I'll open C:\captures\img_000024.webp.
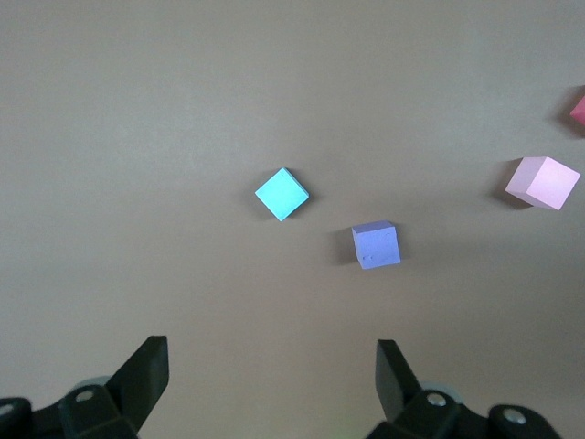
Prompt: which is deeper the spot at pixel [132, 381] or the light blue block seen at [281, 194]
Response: The light blue block seen at [281, 194]

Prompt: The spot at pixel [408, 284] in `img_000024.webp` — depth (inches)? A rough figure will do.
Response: 25 inches

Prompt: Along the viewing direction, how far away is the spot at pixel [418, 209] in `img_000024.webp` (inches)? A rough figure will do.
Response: 24 inches

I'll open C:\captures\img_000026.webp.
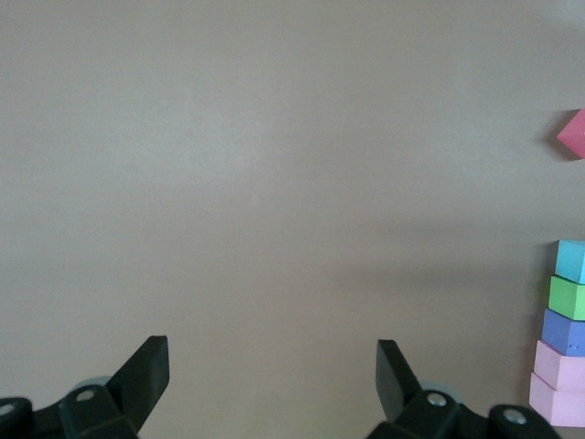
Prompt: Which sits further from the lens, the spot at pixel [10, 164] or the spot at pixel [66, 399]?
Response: The spot at pixel [10, 164]

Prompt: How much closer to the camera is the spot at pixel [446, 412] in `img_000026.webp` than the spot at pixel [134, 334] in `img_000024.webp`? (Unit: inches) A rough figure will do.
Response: 22 inches

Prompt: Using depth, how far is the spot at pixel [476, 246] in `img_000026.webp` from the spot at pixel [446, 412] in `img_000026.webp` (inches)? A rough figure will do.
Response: 23 inches

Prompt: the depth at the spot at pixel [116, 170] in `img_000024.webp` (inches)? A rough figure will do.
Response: 24 inches

